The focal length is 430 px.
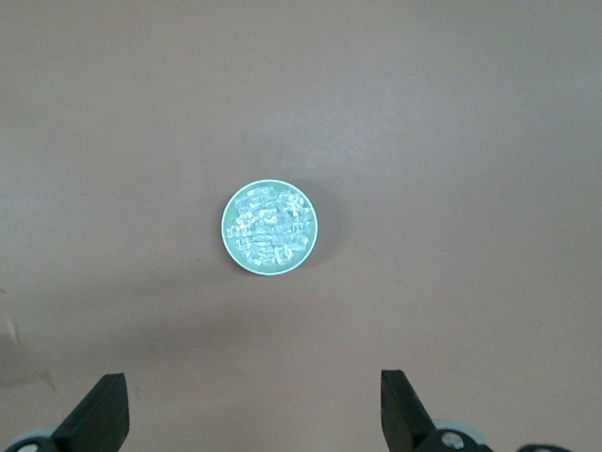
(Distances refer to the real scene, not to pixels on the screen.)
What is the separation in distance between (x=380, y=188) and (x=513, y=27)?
1.030 feet

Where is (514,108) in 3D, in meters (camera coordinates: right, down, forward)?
(0.325, -0.180, 0.663)

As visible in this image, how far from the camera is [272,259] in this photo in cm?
62.0

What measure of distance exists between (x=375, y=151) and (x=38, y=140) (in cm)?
50.9

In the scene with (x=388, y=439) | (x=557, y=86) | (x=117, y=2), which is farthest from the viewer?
(x=557, y=86)

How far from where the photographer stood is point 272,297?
66.4 centimetres

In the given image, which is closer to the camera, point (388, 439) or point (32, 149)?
point (388, 439)

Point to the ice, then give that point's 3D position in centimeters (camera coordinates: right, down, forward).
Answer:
(269, 226), at (-4.6, 0.0, 61.7)

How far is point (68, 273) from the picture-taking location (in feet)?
2.104

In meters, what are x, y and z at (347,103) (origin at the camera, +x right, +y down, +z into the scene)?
(0.069, -0.184, 0.647)

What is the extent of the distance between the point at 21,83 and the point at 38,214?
196mm

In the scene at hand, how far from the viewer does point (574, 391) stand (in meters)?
0.706

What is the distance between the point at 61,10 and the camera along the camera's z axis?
0.611 meters

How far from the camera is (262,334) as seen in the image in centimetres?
66.7

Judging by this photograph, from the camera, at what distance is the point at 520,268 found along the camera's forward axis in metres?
0.684

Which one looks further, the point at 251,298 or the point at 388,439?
the point at 251,298

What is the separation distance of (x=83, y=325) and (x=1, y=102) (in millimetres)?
358

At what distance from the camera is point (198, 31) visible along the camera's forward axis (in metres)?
0.626
